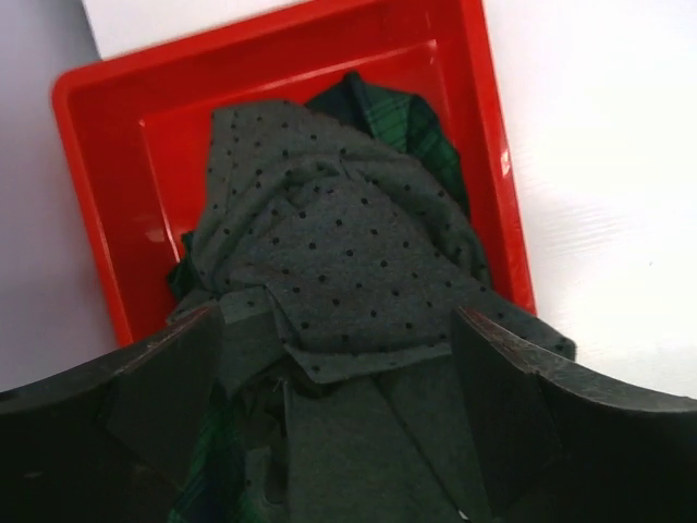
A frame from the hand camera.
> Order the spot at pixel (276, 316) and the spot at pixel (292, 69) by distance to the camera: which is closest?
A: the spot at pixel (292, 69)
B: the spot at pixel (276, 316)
B
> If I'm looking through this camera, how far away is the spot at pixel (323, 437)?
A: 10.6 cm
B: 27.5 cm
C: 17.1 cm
B
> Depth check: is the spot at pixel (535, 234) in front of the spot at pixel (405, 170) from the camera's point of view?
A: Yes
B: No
B
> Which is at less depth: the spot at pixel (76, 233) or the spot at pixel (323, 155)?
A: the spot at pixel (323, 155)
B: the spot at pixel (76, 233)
A
